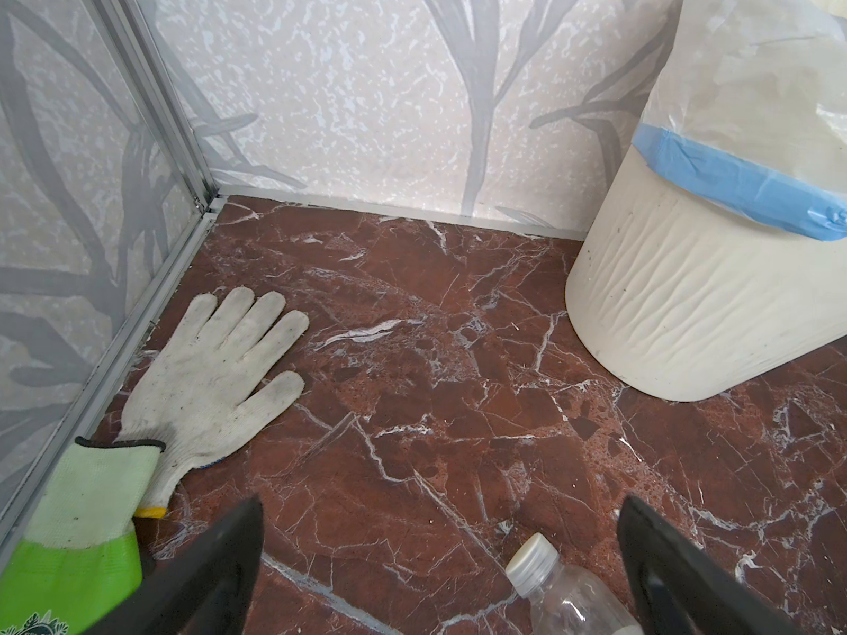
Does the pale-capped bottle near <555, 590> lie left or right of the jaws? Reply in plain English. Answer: To line up with the pale-capped bottle near <555, 590>, the gripper must shift right.
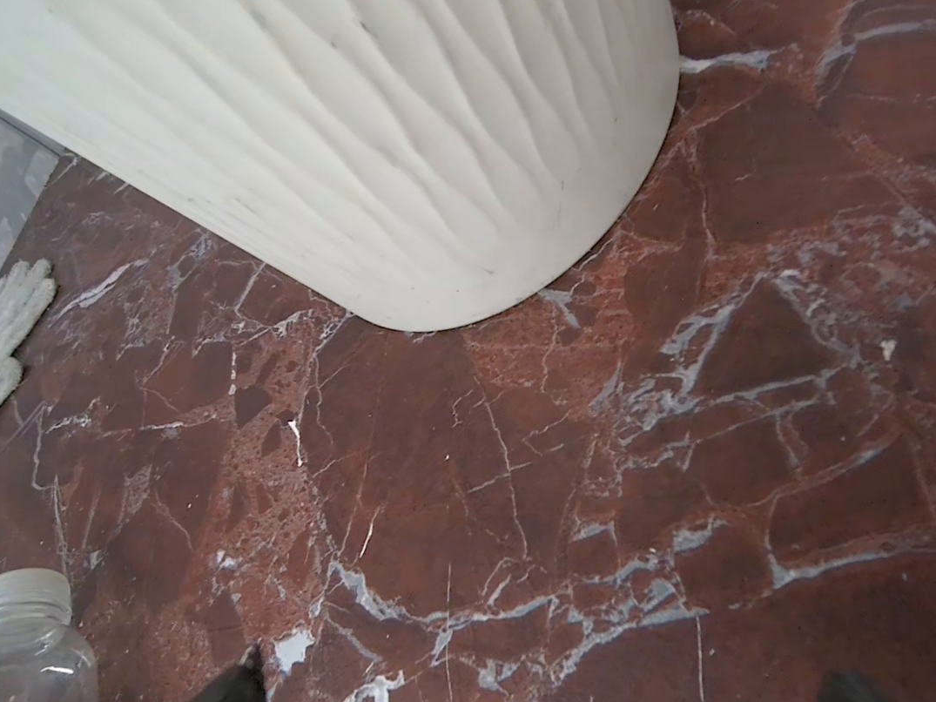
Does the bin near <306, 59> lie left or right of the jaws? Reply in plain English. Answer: To line up with the bin near <306, 59>, the gripper must shift left.
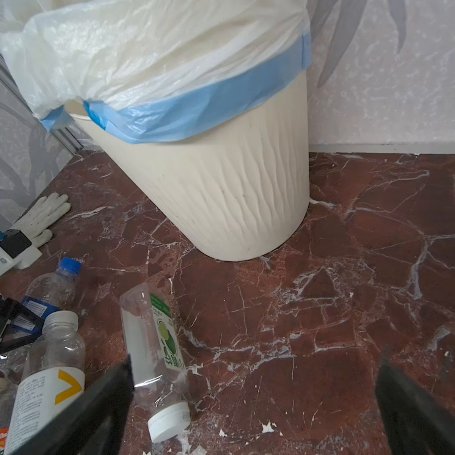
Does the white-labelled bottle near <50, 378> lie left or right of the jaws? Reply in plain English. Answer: To line up with the white-labelled bottle near <50, 378>, the gripper must shift left.
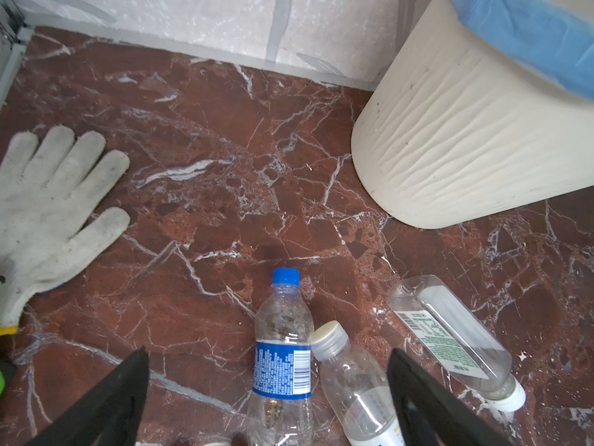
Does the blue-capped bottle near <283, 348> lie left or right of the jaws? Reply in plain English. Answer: To line up with the blue-capped bottle near <283, 348>, the gripper must shift right.
